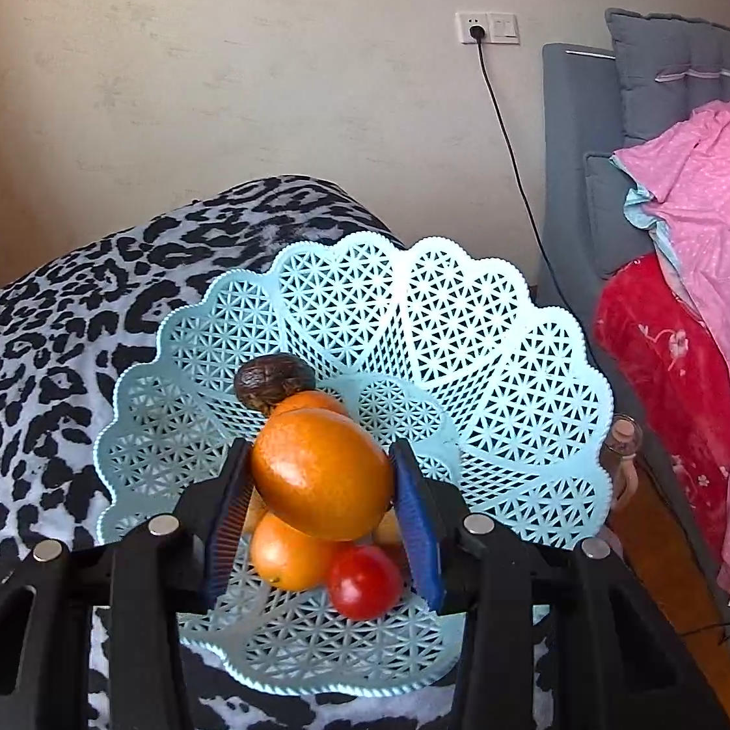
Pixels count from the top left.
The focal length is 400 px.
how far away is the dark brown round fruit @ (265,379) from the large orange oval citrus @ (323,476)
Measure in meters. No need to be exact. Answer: 0.09 meters
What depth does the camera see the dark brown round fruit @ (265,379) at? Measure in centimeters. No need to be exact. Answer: 19 centimeters
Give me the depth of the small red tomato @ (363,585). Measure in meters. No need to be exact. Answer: 0.12 meters
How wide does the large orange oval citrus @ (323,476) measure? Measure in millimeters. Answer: 42 millimeters
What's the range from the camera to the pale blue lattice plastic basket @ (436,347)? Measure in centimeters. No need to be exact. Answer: 21 centimeters
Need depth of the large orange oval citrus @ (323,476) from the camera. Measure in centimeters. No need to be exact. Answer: 10 centimeters
